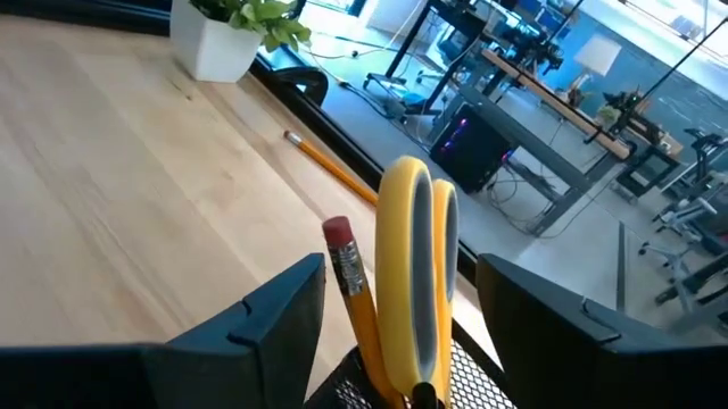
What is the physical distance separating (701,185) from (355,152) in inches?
154.05

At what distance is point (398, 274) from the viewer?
8.6cm

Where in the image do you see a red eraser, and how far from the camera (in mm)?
(338,232), 89 mm

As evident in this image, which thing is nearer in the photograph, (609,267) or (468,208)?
(468,208)

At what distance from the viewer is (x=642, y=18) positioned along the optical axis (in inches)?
118.50

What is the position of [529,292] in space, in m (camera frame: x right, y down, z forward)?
(0.033, 0.019, 0.078)

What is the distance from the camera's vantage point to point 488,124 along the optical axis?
8.900 ft

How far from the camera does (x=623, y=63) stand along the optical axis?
304.5cm

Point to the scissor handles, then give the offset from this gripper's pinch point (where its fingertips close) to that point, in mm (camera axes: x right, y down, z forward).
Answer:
(397, 267), offset (-5, -4, -23)

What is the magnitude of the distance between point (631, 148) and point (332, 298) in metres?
3.117

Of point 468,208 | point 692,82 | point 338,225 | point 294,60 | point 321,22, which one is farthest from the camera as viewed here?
point 321,22

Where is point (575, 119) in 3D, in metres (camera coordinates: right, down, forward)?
(1.430, -0.597, 2.589)

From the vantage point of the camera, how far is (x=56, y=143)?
0.237 metres

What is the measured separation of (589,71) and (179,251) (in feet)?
10.919

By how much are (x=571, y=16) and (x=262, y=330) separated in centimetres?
373.9

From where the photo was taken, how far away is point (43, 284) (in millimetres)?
175

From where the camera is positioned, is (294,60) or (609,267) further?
(609,267)

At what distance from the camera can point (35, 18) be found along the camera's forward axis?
31.9 centimetres

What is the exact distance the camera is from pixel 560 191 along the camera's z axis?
109.28 inches
